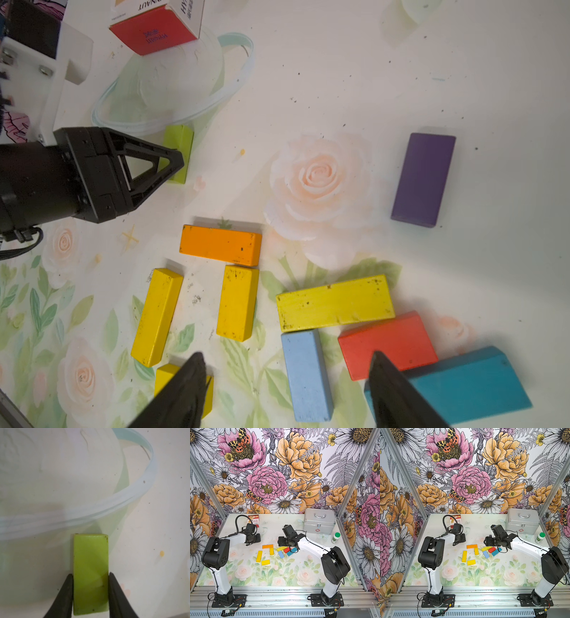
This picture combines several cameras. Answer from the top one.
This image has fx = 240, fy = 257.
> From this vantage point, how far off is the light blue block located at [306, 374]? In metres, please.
~0.183 m
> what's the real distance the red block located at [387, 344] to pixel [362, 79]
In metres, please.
~0.202 m
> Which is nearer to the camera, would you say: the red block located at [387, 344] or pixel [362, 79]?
the red block located at [387, 344]
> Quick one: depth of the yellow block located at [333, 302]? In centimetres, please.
~18.4 cm
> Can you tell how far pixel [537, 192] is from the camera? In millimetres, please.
~157 mm
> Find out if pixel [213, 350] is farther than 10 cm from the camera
yes
